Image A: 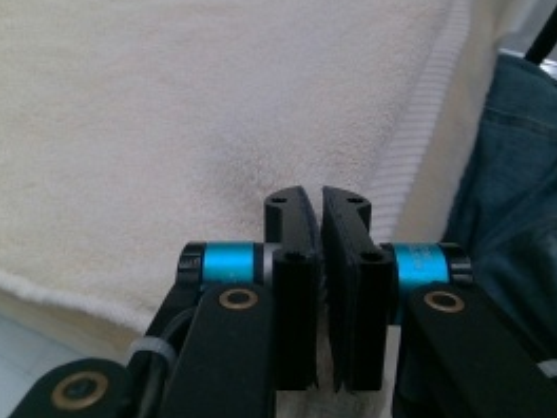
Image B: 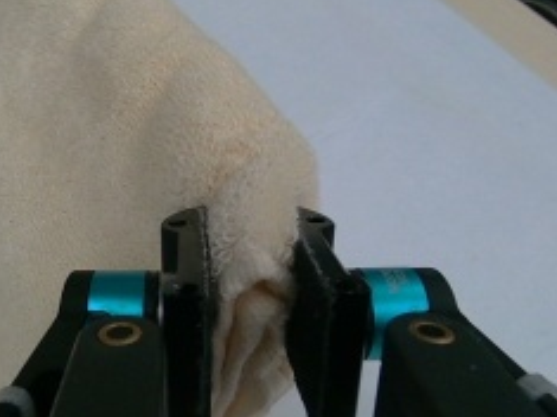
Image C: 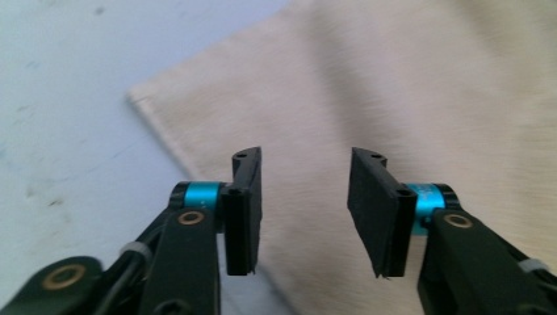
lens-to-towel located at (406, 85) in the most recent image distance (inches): 6.8
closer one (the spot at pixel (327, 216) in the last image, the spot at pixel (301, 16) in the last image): spot at pixel (327, 216) in the last image
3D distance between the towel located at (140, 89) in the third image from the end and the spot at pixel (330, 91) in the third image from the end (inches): 3.8
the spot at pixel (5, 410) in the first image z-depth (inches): 5.9
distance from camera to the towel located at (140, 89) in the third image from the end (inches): 9.0
